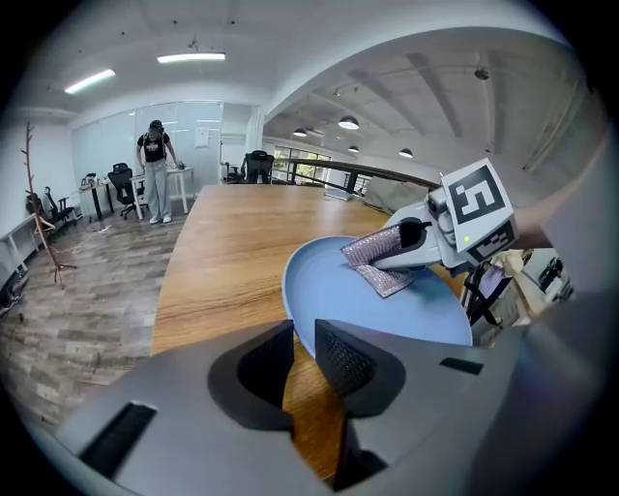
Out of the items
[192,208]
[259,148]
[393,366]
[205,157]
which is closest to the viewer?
[393,366]

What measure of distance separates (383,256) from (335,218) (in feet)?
0.901

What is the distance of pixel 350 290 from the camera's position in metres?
0.180

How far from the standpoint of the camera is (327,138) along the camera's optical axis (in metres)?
5.315

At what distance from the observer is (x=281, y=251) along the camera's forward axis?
24.8cm

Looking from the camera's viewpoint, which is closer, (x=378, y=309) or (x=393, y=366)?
(x=393, y=366)

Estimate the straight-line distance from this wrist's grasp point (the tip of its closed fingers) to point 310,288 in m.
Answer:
0.060

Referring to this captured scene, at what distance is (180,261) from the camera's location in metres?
0.182

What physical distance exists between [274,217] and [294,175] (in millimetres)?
2062

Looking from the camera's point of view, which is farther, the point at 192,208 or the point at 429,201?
the point at 192,208

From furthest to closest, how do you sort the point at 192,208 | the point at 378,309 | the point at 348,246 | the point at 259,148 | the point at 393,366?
1. the point at 259,148
2. the point at 192,208
3. the point at 348,246
4. the point at 378,309
5. the point at 393,366

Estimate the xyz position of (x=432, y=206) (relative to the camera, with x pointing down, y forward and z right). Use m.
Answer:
(-0.049, 0.137, 0.149)

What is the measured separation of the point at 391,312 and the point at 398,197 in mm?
644

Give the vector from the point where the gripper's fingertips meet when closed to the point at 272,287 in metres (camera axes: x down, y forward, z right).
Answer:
(-0.005, 0.067, -0.052)

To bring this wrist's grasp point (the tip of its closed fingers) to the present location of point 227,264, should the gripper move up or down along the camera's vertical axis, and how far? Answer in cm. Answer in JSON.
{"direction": "up", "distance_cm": 2.9}

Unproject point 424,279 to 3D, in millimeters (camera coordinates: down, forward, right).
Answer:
(52, 205, 198)

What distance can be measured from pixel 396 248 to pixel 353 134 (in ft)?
22.685

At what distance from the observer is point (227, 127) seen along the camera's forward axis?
11.098 feet

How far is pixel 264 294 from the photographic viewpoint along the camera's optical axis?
0.164m

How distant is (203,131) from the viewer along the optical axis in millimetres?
2322

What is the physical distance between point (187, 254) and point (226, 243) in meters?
0.070

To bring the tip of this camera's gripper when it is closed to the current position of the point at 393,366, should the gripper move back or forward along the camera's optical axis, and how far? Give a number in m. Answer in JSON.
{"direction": "back", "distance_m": 0.063}

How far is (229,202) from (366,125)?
6.289m

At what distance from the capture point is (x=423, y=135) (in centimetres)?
330.4

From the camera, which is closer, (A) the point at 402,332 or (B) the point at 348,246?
(A) the point at 402,332

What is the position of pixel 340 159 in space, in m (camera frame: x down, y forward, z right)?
(-4.081, 5.959, 1.533)

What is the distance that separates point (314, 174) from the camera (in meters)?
5.104
